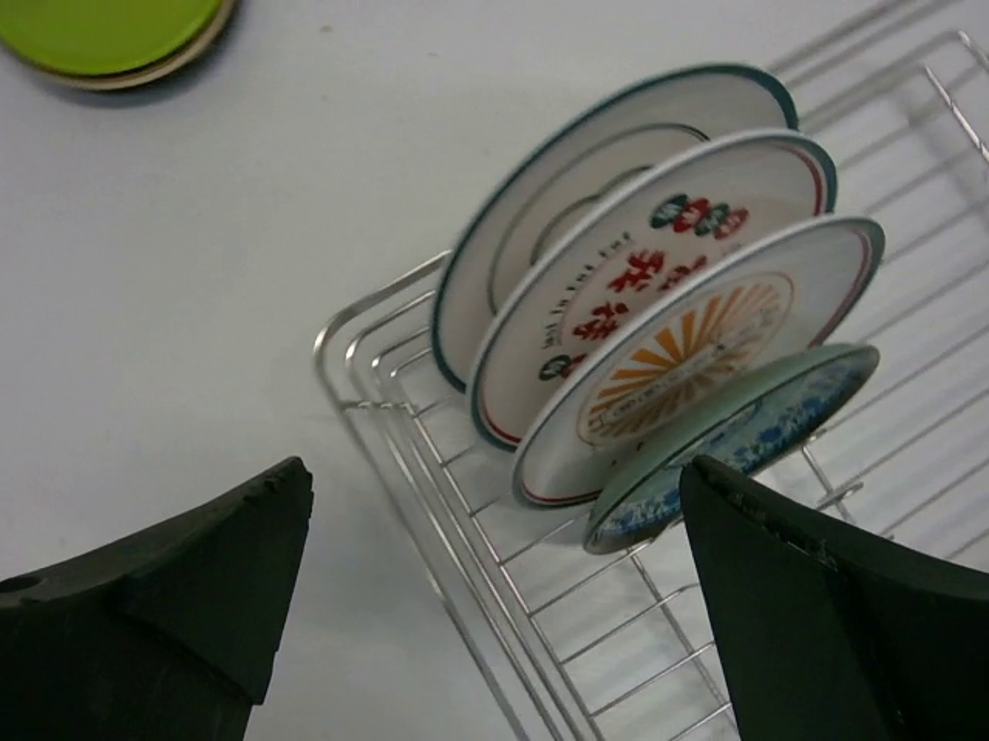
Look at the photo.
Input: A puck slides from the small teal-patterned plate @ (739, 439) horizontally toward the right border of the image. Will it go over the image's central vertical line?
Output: No.
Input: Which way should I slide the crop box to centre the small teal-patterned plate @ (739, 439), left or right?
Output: Right.
